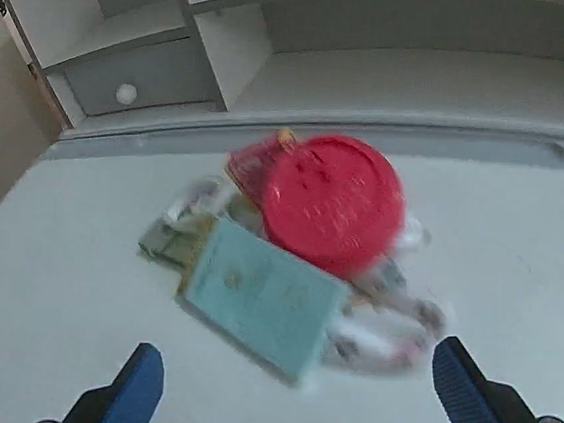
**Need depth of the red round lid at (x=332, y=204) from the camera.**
21.8 centimeters from the camera.

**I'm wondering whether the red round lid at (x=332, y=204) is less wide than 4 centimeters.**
No

